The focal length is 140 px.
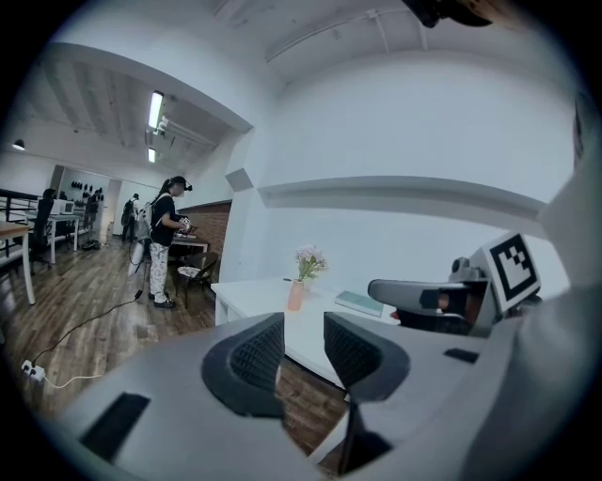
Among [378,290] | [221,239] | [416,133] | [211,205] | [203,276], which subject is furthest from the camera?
[211,205]

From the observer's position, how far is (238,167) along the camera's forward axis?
120.0 cm

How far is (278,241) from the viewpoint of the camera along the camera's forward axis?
4.086ft

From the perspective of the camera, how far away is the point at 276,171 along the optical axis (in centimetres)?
115.0

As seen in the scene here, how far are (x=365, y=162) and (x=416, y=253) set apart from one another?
593 mm

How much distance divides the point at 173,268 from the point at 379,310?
3635 mm

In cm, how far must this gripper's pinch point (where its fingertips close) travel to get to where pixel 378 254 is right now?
81.7

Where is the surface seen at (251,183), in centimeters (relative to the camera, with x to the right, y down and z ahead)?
(-47.5, -54.3, 124.1)

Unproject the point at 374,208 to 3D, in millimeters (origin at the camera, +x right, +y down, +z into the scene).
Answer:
(457, -208, 823)

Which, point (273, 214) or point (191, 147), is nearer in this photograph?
point (273, 214)

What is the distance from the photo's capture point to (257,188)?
127.3cm

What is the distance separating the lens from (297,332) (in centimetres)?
43.3

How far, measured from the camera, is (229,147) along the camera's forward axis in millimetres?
2082

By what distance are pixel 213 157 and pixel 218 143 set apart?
38.4 centimetres

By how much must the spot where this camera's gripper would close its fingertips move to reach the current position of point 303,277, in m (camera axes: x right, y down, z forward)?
(-0.002, 0.105, 0.490)

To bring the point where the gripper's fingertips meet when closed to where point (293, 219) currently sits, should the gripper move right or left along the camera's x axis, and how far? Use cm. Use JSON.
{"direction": "left", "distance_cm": 7.6}

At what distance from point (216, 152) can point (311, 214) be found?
281.0 cm

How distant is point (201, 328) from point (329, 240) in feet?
5.067

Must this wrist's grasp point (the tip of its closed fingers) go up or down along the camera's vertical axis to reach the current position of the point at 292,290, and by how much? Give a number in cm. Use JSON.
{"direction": "down", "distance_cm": 16.1}

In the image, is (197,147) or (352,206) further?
(197,147)

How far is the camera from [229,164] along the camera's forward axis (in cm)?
133.9

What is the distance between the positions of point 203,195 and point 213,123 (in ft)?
5.186

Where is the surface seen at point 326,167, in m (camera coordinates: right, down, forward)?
(0.163, -0.486, 0.868)

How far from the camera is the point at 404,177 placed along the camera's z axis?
0.611 m

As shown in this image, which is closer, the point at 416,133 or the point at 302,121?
the point at 416,133

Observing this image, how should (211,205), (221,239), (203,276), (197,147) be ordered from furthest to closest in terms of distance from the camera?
(197,147) → (211,205) → (221,239) → (203,276)

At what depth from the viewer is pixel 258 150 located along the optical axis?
121.0 centimetres
